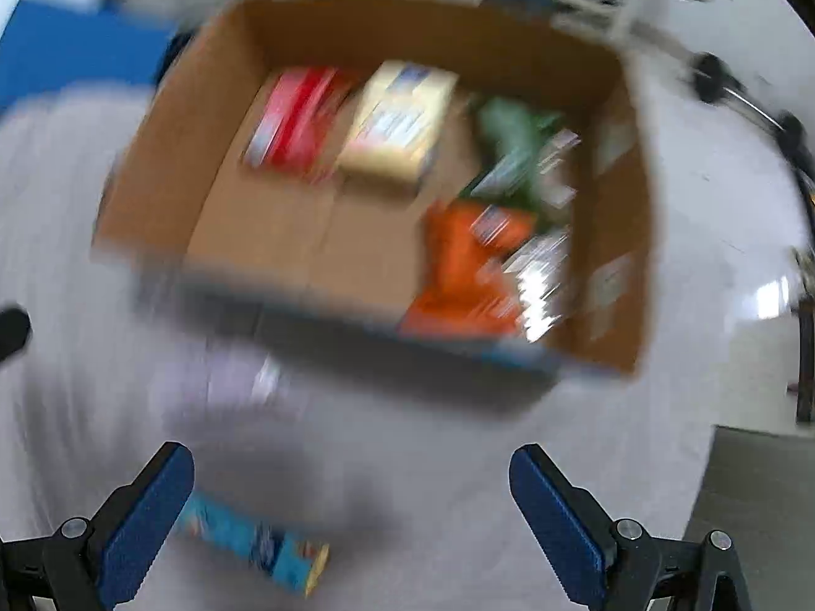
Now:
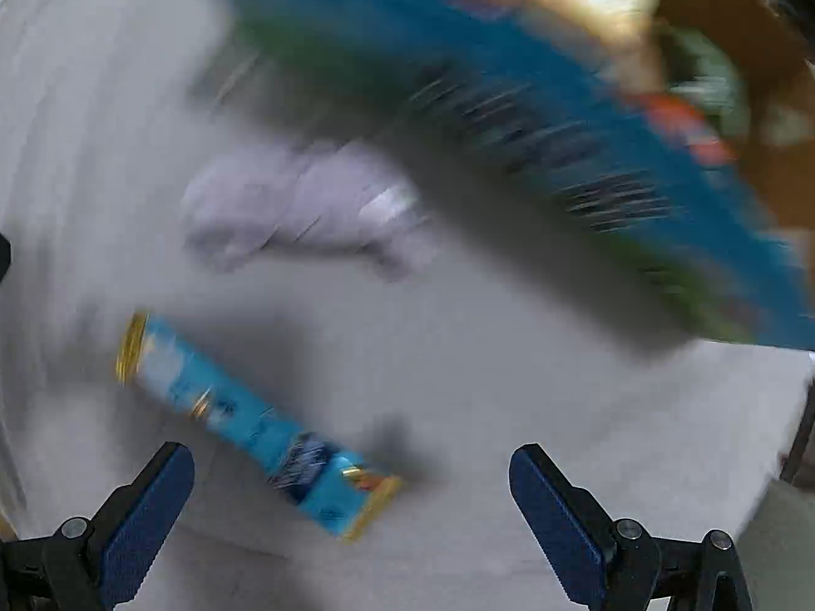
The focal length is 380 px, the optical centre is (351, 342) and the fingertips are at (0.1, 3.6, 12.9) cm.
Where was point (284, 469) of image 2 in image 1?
[254, 551]
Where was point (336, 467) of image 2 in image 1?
[286, 544]
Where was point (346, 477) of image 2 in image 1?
[295, 550]
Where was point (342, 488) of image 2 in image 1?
[294, 559]
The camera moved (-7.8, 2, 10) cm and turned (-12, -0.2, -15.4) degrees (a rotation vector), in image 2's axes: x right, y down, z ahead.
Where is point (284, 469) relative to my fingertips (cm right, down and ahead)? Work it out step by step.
Match in image 1: (254, 551)
Lens distortion: too large to triangulate
Estimated depth ≈ 19.5 cm
Right of the camera ≈ -3.6 cm
Down from the camera ≈ 6.9 cm
From the fingertips = (right, down, depth) - fingertips = (-3.6, 6.9, 19.5) - (0.1, 3.6, 12.9) = (-3.7, 3.3, 6.6) cm
If I closed now, would that point be between the fingertips? no
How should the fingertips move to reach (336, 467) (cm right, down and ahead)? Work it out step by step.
Match in image 1: (286, 544)
Lens distortion: too large to triangulate
Estimated depth ≈ 19.2 cm
Right of the camera ≈ -0.8 cm
Down from the camera ≈ 6.6 cm
From the fingertips = (right, down, depth) - fingertips = (-0.8, 6.6, 19.2) - (0.1, 3.6, 12.9) = (-0.9, 3.0, 6.3) cm
If I closed now, would that point be between the fingertips? no
